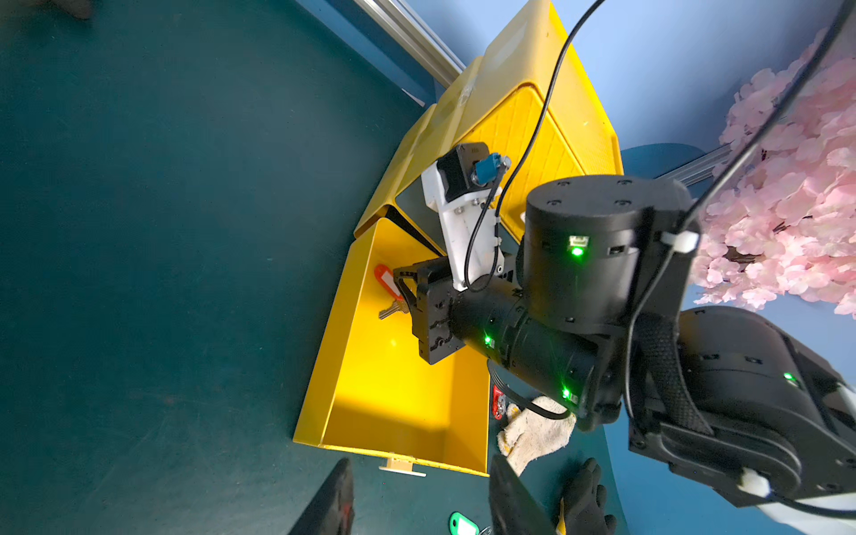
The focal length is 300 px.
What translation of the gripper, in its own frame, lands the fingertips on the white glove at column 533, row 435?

160 millimetres right / 296 millimetres down / 235 millimetres forward

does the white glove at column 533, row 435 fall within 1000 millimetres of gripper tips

yes

